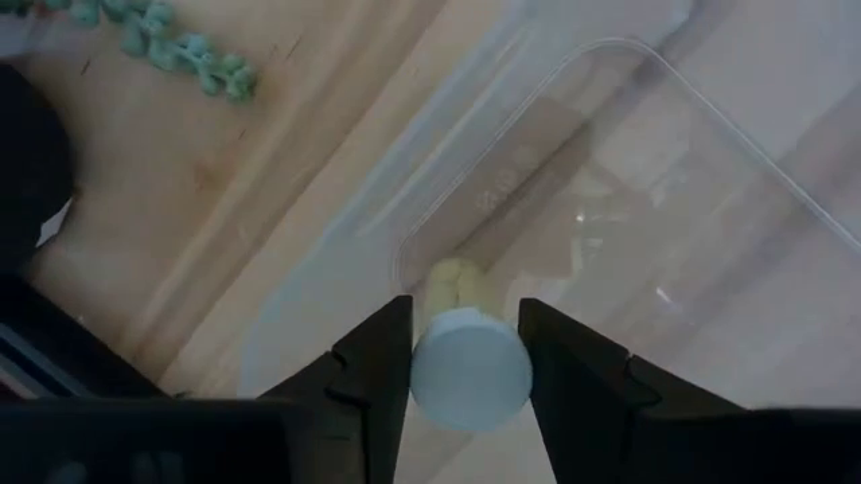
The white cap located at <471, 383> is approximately 3 centimeters in width.
